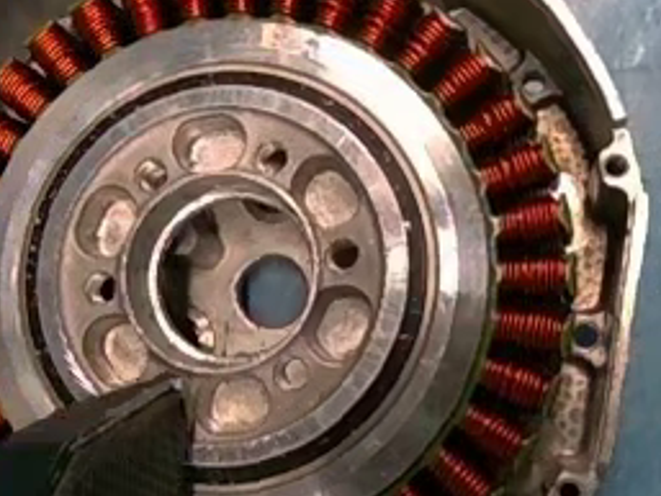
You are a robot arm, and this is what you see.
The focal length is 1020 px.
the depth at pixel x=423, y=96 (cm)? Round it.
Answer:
Maybe 12cm.
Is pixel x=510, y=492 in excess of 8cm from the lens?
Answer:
yes
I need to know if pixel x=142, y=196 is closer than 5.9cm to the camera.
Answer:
no
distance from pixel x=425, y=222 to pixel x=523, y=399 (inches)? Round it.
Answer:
approx 1in
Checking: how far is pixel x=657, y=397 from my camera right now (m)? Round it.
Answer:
Approximately 0.13m.
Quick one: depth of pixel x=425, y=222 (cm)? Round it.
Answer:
Somewhere near 12cm.
